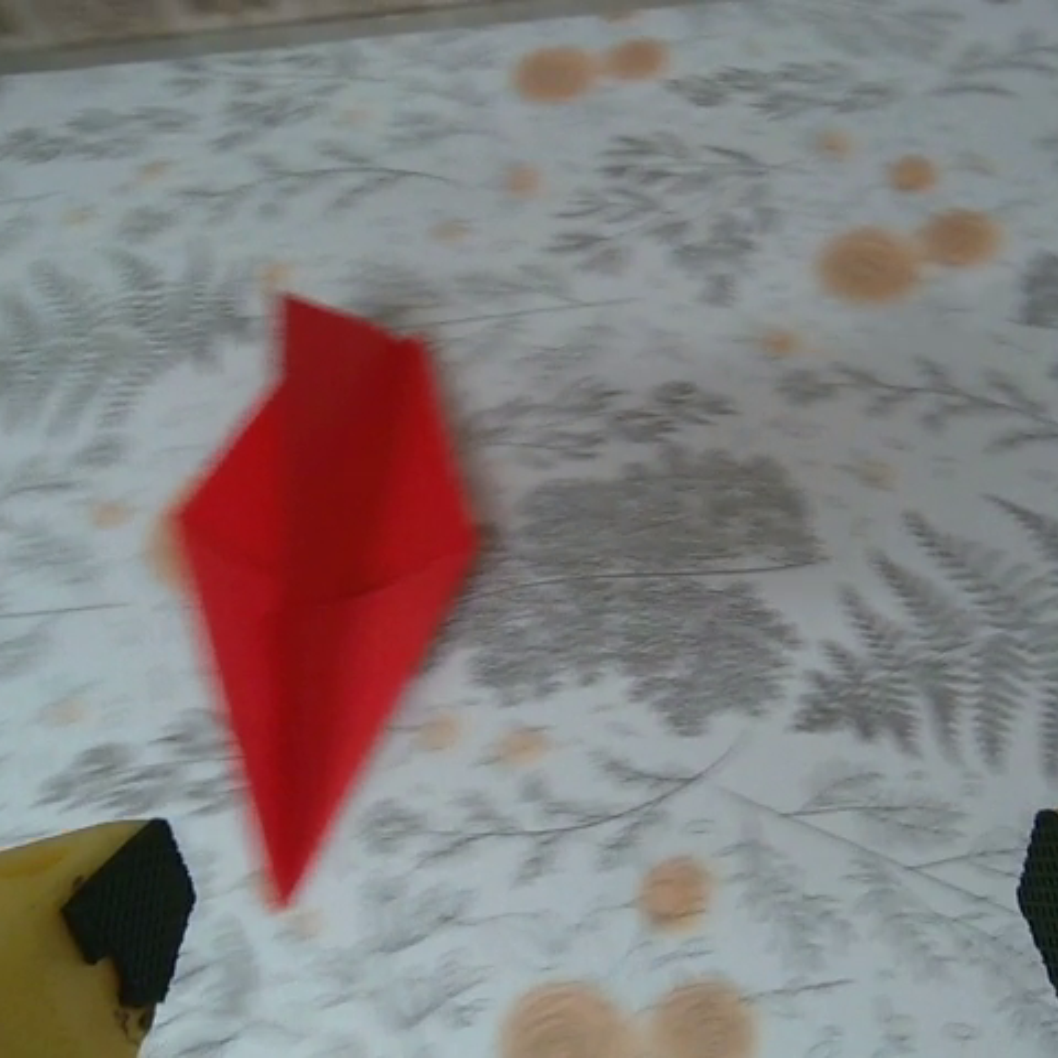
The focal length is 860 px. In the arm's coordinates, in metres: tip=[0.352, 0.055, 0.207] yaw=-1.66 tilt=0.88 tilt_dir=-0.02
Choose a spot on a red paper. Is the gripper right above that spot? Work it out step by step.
Red paper: pixel (329, 538)
Where the gripper would land: (657, 901)
Gap right in the image ≈ -0.109 m
Gap up in the image ≈ 0.119 m
Image right, in the arm's axes = (cos(yaw), sin(yaw)) = (cos(-1.66), sin(-1.66)) = (-0.089, -0.996)
Image up, in the arm's axes = (-sin(yaw), cos(yaw)) = (0.996, -0.089)
Move = gap right × image right + gap up × image up = -0.109 × (-0.089, -0.996) + 0.119 × (0.996, -0.089) = (0.128, 0.098) m
Goal = tip + move = (0.352, 0.055) + (0.128, 0.098) = (0.480, 0.153) m
Distance to move = √(0.128² + 0.098²) = 0.161 m
Lined up (within 0.02 m)? 0.161 ≥ 0.02, so no
